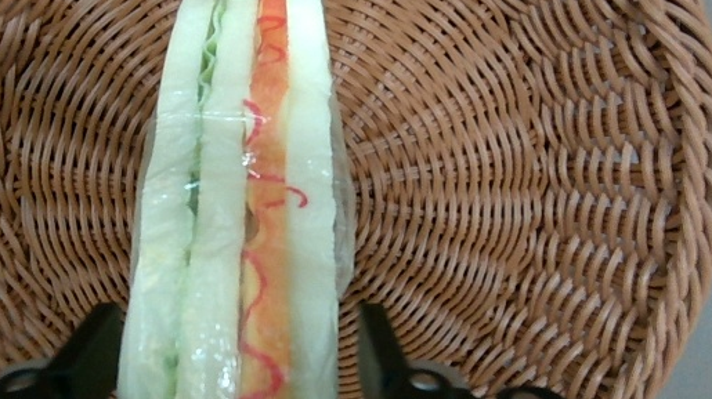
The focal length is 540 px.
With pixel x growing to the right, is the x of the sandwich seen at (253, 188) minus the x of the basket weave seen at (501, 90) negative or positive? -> negative
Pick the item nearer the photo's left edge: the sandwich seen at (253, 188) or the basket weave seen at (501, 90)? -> the sandwich
